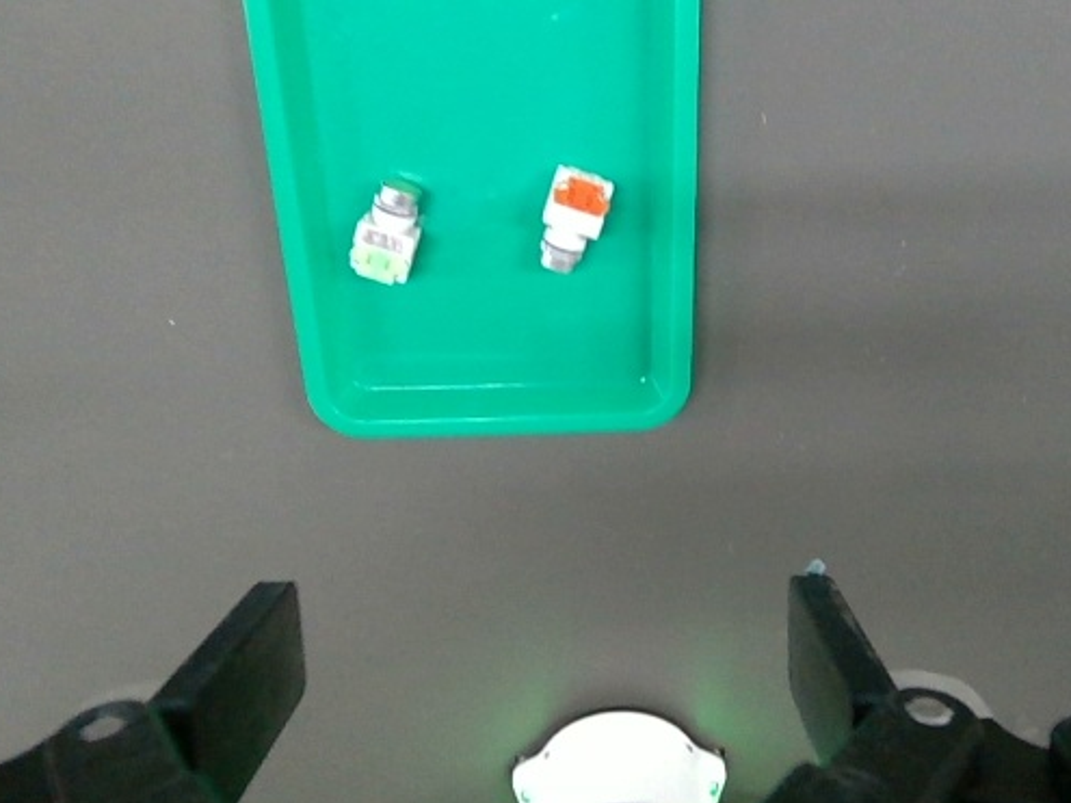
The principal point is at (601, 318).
xyz of the green button relative to the camera, in inches, axes x right, y down, z forward.
Answer: [-5.4, -2.2, 21.1]
